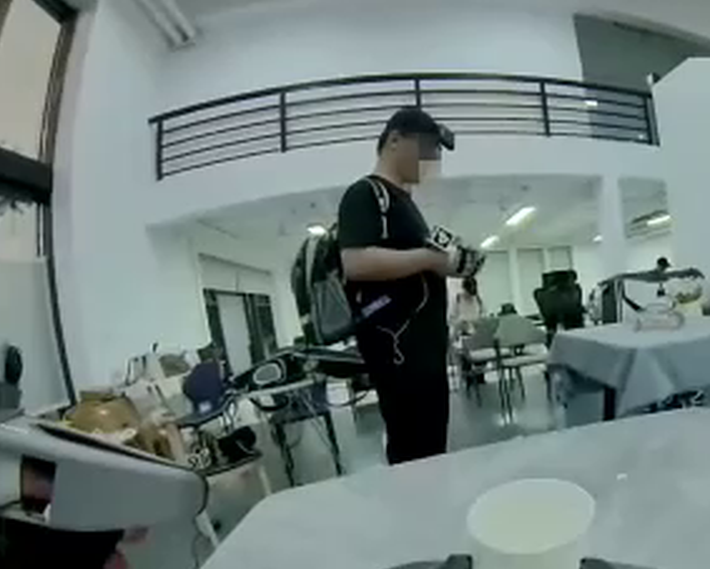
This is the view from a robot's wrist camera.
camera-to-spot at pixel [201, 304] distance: 17 feet
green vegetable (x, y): not in frame
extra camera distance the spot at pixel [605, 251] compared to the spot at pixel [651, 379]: 10 feet
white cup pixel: [530, 555]
